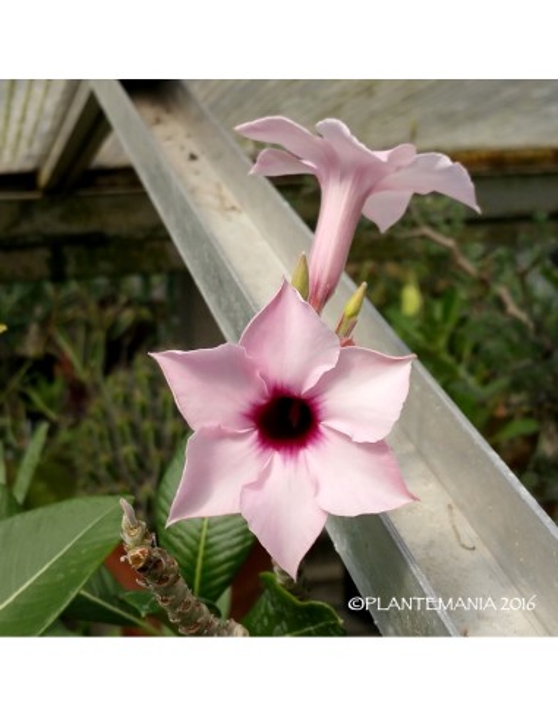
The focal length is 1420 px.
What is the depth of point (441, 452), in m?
0.403
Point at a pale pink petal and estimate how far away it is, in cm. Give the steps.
Position in the image: (284, 510)
Edges: (279, 453), (293, 578)
Span in the image = √((293 - 279)² + (578 - 453)²) = 126 px
Actual span ≈ 2.9 cm
Distance from the camera = focal length × actual span / span in the image = 1420 × 2.9 / 126 = 32.7 cm
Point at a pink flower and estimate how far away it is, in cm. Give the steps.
Position in the image: (287, 427)
Edges: (246, 327), (322, 526)
Span in the image = √((322 - 246)² + (526 - 327)²) = 213 px
Actual span ≈ 5.1 cm
Distance from the camera = focal length × actual span / span in the image = 1420 × 5.1 / 213 = 34.0 cm
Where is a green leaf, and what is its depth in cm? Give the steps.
Position in the image: (201, 540)
Edges: (166, 472), (226, 586)
Span in the image = √((226 - 166)² + (586 - 472)²) = 129 px
Actual span ≈ 3.9 cm
Distance from the camera = focal length × actual span / span in the image = 1420 × 3.9 / 129 = 42.9 cm
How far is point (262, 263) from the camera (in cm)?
49.6
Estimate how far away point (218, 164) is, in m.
0.577
